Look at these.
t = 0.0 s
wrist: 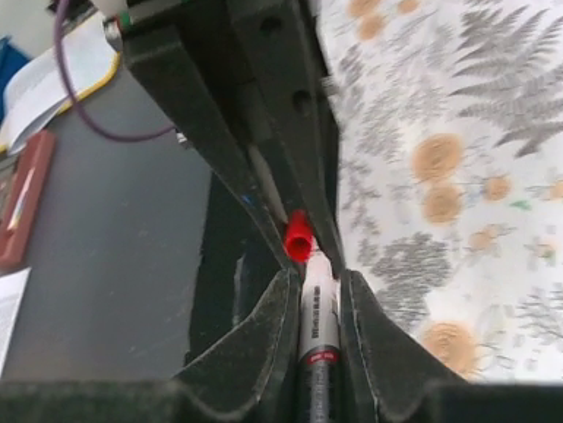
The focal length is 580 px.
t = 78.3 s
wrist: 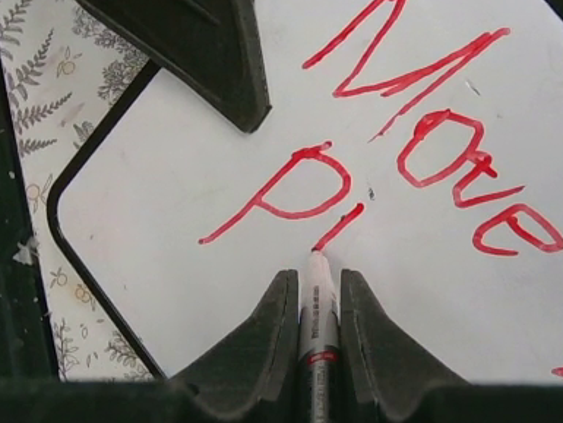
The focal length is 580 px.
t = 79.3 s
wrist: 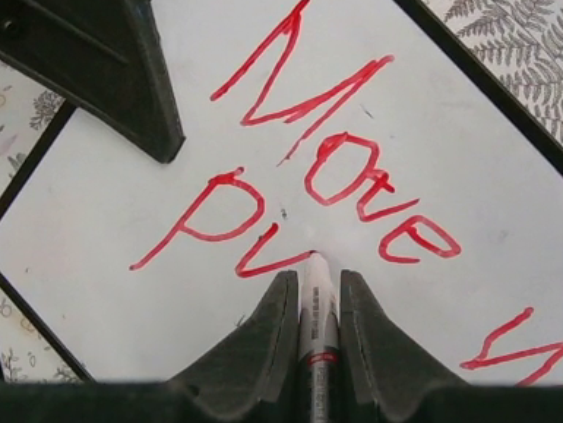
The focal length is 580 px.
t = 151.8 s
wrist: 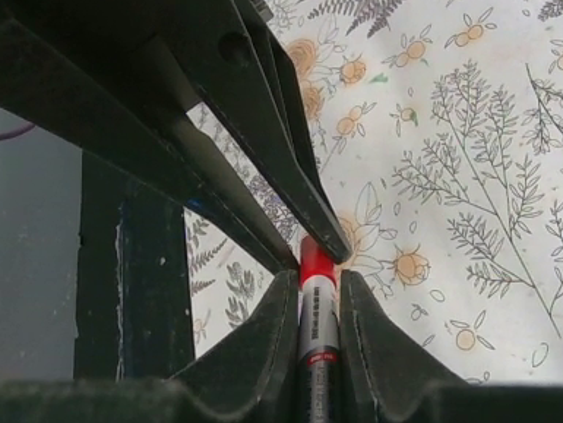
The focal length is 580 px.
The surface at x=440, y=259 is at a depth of 0.277m.
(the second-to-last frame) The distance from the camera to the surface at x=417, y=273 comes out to 0.188m.
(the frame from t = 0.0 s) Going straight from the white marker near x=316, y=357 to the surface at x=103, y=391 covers 0.073m.
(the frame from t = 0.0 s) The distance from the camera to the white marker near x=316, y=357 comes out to 0.107m.
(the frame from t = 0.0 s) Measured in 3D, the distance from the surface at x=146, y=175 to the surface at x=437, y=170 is 0.365m.
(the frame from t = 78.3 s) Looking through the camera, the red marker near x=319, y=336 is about 0.114m away.
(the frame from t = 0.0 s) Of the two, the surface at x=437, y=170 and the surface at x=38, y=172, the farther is the surface at x=38, y=172.
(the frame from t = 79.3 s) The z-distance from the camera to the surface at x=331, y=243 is 0.197m.
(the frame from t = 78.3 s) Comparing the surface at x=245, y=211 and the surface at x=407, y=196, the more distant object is the surface at x=245, y=211.
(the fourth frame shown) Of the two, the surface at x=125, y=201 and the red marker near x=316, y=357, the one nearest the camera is the red marker near x=316, y=357.
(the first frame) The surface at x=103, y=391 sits 0.038m from the camera.
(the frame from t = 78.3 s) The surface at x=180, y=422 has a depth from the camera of 0.039m.
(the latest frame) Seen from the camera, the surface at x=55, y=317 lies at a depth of 0.478m.
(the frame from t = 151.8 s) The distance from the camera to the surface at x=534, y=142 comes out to 0.266m.
